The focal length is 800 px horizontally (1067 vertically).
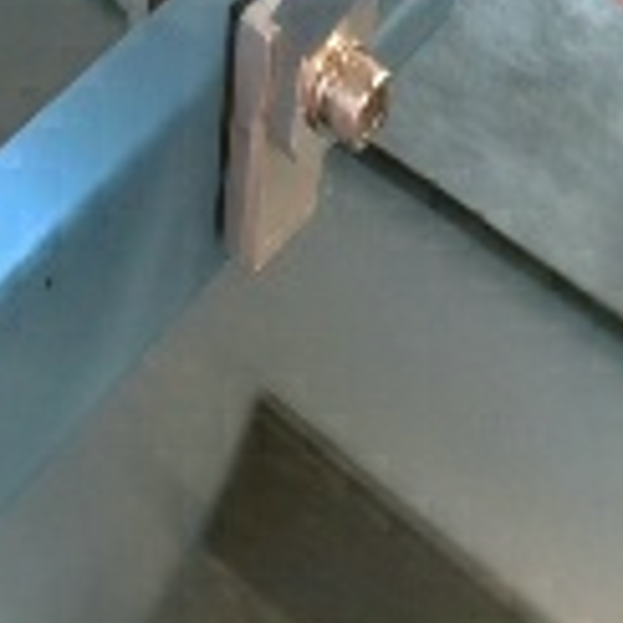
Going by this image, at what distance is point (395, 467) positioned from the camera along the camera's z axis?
0.277 meters

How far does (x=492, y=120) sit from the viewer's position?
325 mm

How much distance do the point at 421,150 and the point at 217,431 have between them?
12.4cm

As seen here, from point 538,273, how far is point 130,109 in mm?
237

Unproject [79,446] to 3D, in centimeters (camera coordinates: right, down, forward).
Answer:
(-7.6, 3.3, 25.4)

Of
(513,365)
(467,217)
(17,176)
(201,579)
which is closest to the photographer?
(17,176)

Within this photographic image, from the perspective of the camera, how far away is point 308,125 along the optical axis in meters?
0.129

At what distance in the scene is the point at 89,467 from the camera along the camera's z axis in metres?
0.252

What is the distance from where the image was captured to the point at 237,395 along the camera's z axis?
277mm

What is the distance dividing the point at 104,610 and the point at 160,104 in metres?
0.145

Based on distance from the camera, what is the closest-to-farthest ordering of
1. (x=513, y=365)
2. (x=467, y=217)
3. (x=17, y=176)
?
(x=17, y=176), (x=513, y=365), (x=467, y=217)

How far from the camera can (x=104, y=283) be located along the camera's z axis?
0.130 metres

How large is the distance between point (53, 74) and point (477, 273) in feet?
0.606

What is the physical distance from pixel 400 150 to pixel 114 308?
21.4cm

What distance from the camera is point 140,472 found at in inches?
10.05

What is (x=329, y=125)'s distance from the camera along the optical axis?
0.127m

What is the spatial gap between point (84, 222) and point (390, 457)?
0.177m

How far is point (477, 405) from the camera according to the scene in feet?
0.972

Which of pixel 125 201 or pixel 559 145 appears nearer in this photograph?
pixel 125 201

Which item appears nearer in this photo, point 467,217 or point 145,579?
point 145,579

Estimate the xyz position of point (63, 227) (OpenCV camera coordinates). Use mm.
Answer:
(-37, -10, 117)

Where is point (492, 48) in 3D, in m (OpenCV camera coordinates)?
(0.068, -0.075, 0.324)
